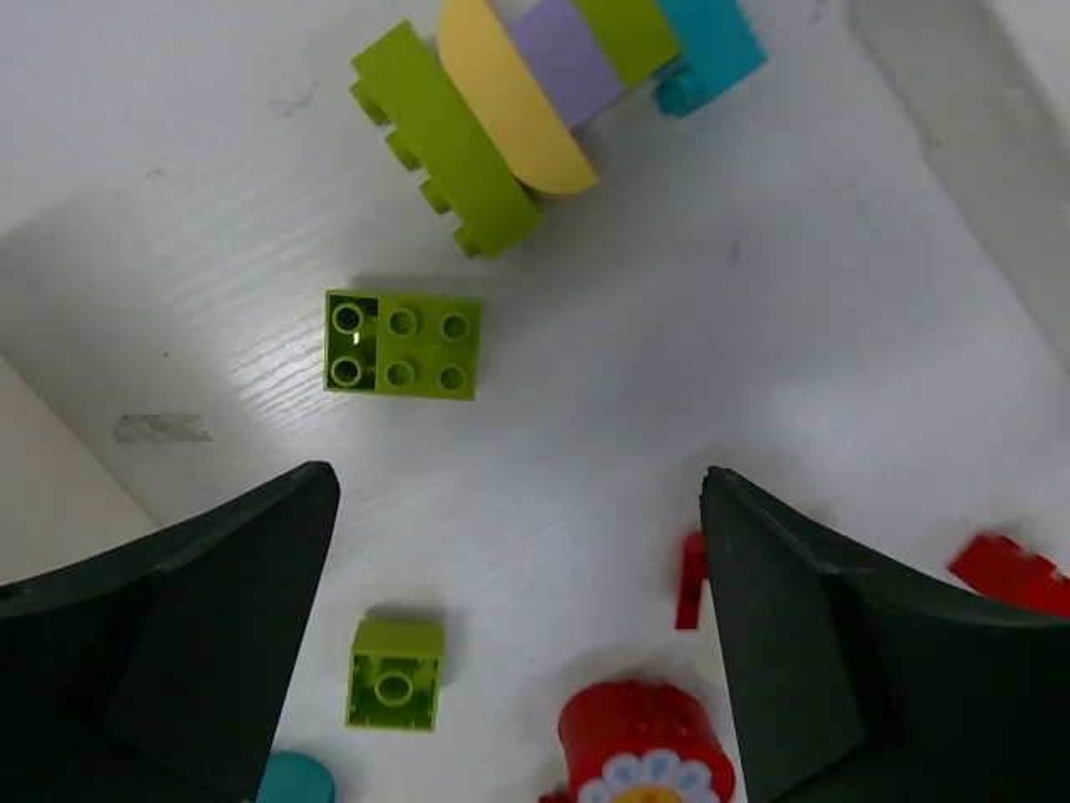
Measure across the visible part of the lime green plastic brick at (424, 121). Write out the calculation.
Real span ≈ 6.3 cm
Edges: (372, 45), (510, 244)
Span in pixels = √((510 − 372)² + (244 − 45)²) = 242 px
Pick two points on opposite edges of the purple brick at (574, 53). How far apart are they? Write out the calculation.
Real span ≈ 1.9 cm
Edges: (537, 77), (596, 40)
Span in pixels = √((596 − 537)² + (77 − 40)²) = 70 px
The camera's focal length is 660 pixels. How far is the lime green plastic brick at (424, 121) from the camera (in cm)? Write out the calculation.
Distance from the camera = focal length × real span ÷ span in pixels = 660 × 6.3 ÷ 242 = 17.2 cm
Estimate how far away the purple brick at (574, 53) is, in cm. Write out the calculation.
Distance from the camera = focal length × real span ÷ span in pixels = 660 × 1.9 ÷ 70 = 17.9 cm
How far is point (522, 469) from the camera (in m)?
0.236
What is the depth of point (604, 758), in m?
0.233
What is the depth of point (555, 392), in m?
0.230
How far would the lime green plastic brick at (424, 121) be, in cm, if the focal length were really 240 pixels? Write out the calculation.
Distance from the camera = focal length × real span ÷ span in pixels = 240 × 6.3 ÷ 242 = 6.2 cm
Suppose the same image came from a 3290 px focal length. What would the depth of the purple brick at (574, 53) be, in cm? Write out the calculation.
Distance from the camera = focal length × real span ÷ span in pixels = 3290 × 1.9 ÷ 70 = 89.3 cm
